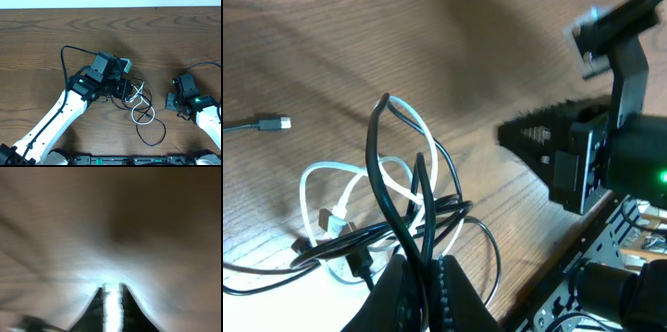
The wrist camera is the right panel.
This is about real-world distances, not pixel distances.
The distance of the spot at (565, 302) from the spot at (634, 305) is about 3.3 in.
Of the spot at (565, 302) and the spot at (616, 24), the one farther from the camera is the spot at (565, 302).
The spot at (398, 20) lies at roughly 11.3 in from the camera.
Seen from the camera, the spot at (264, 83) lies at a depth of 8.6 in.
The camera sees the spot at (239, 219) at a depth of 8.2 in.
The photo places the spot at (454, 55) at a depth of 12.8 in.
